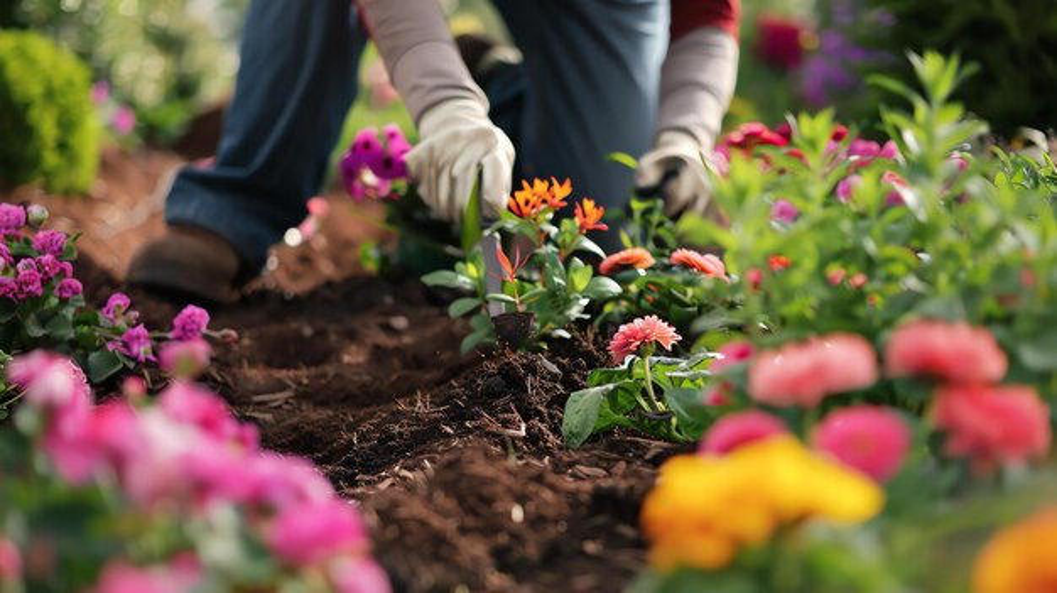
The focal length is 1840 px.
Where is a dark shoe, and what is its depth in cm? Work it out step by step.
Position in the image: (188, 266)
Endpoints: (132, 259), (238, 272)
Span in the image = √((238 − 132)² + (272 − 259)²) = 107 px
Actual span ≈ 11.6 cm
Depth = focal length × actual span / span in the image = 1840 × 11.6 / 107 = 199.5 cm
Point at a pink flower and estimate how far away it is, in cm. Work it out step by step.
Position in the image: (813, 370)
Endpoints: (748, 384), (875, 357)
Span in the image = √((875 − 748)² + (384 − 357)²) = 130 px
Actual span ≈ 6.9 cm
Depth = focal length × actual span / span in the image = 1840 × 6.9 / 130 = 97.7 cm
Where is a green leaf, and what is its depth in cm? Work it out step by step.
Position in the image: (473, 218)
Endpoints: (468, 252), (478, 176)
Span in the image = √((478 − 468)² + (252 − 176)²) = 77 px
Actual span ≈ 6.7 cm
Depth = focal length × actual span / span in the image = 1840 × 6.7 / 77 = 160.1 cm
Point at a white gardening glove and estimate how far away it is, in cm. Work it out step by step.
Position in the image: (461, 159)
Endpoints: (448, 100), (485, 215)
Span in the image = √((485 − 448)² + (215 − 100)²) = 121 px
Actual span ≈ 10.7 cm
Depth = focal length × actual span / span in the image = 1840 × 10.7 / 121 = 162.7 cm
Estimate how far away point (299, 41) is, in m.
1.99
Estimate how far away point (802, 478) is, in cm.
89.8
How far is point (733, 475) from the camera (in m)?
0.91
